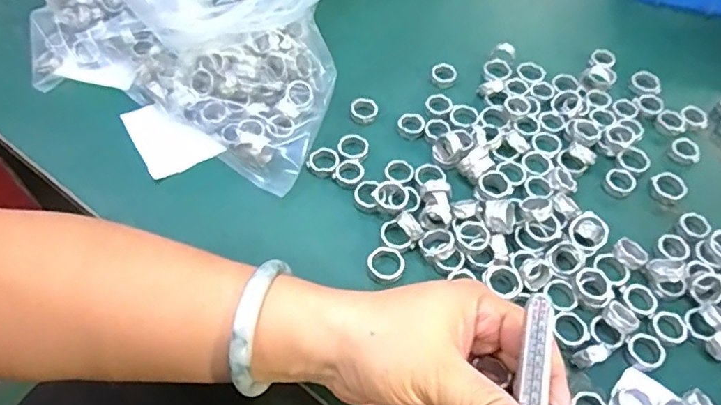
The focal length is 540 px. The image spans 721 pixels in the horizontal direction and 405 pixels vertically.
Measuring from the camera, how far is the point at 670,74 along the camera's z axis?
0.458 metres

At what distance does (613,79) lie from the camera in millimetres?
440

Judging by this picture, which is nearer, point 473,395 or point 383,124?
point 473,395

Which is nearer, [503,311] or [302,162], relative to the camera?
[503,311]

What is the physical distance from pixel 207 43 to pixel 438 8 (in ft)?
0.762

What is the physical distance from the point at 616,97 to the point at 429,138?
0.164 meters

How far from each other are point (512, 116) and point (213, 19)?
0.227 metres

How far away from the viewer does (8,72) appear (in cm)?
42.8

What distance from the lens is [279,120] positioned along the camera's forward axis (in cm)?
39.5

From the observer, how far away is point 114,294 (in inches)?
10.01

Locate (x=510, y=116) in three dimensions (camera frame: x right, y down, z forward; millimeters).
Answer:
(115, -66, 413)

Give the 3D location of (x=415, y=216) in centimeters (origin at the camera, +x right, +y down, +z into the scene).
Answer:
(3.8, 0.9, 36.4)

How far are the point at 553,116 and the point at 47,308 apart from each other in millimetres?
361

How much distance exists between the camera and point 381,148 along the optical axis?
40.5cm

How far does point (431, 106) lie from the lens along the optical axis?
0.424m

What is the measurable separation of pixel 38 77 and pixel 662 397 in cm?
48.5

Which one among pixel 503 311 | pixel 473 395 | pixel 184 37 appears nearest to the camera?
pixel 473 395

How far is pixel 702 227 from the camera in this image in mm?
367

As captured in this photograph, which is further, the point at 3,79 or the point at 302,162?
the point at 3,79

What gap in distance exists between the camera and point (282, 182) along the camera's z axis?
0.373 m

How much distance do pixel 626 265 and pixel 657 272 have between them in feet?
0.060

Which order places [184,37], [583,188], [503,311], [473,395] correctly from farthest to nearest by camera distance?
[583,188], [184,37], [503,311], [473,395]

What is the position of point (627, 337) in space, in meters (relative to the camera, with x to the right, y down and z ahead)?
(0.158, 0.080, 0.318)
